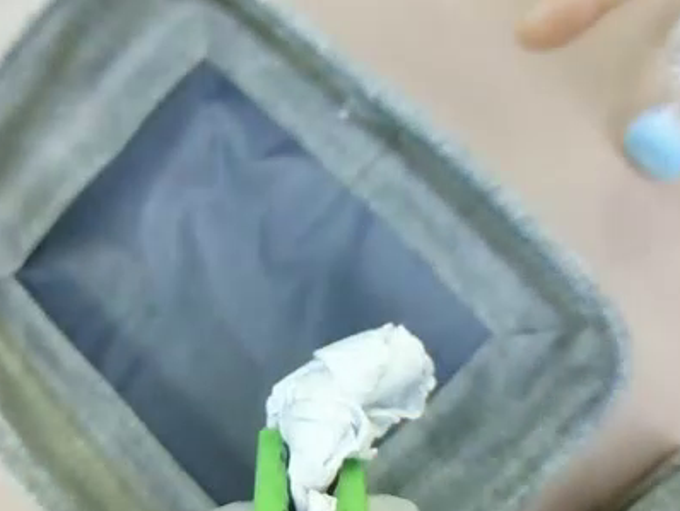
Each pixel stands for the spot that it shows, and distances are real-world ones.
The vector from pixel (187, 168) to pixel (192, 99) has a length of 3.7 cm.
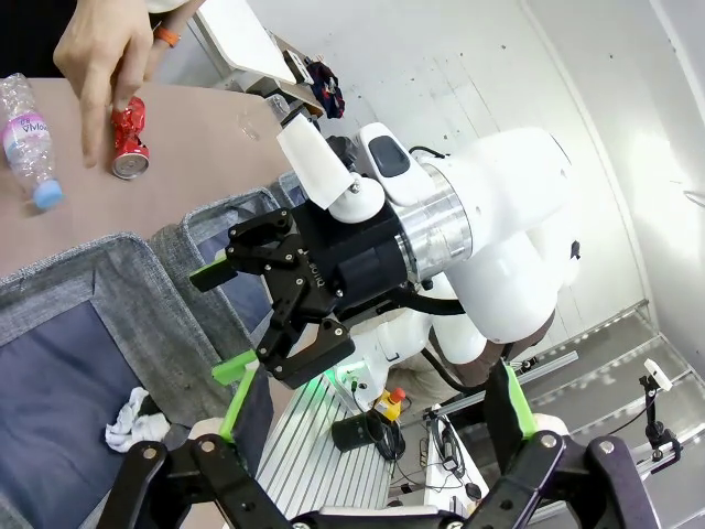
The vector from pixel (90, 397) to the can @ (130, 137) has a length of 33.6 cm.
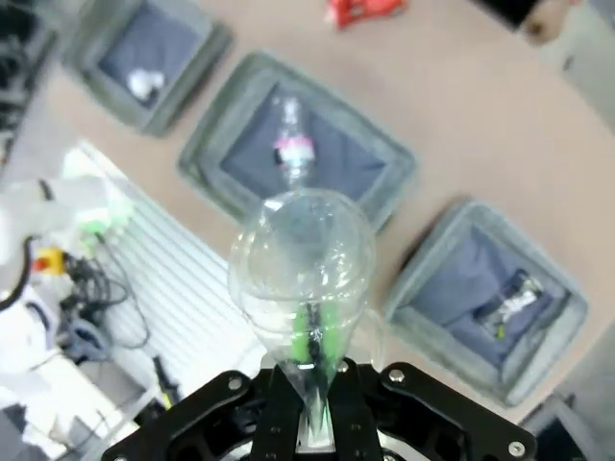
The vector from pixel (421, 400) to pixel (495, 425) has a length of 2.3 cm.
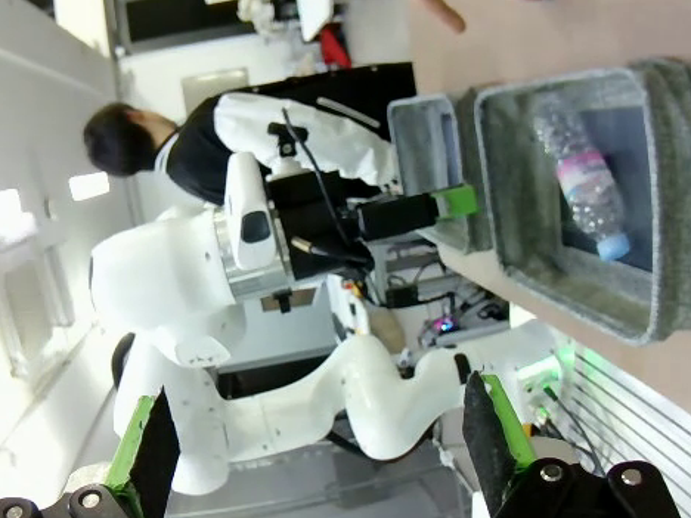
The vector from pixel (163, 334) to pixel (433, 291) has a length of 215.5 cm.
